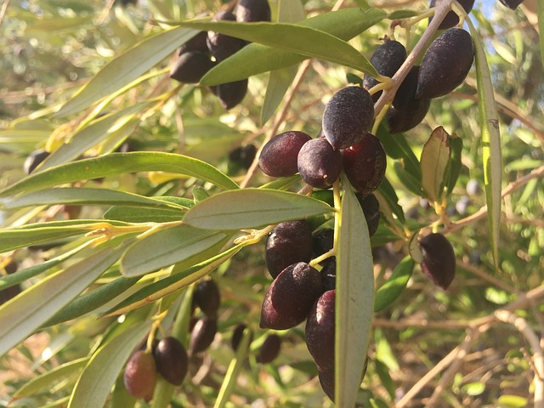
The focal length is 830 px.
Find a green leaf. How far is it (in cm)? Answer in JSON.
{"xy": [489, 141], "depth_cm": 23.8}
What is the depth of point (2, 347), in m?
0.22
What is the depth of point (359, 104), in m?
0.23
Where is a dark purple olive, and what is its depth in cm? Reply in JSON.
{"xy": [322, 331], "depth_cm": 22.1}
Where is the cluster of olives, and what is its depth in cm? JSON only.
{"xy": [307, 285], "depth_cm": 23.4}
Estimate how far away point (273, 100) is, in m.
0.32
